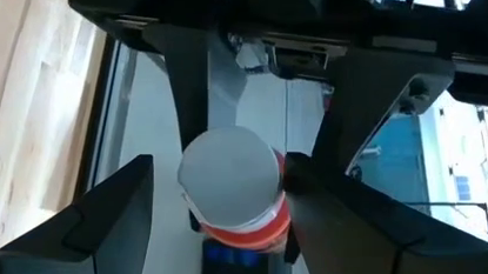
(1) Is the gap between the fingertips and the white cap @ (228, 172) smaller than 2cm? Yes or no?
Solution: Yes
